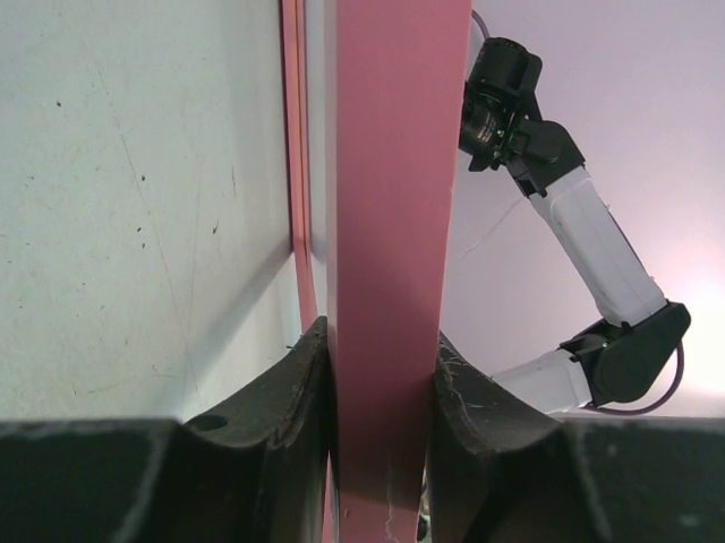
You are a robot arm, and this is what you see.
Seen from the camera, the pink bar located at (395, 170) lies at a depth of 8.1 centimetres.
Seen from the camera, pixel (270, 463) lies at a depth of 5.4 centimetres.
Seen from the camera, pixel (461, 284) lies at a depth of 79.4 centimetres.
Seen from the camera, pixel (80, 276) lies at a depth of 17.5 centimetres.
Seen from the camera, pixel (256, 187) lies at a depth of 39.2 centimetres.
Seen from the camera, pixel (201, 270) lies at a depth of 28.6 centimetres.
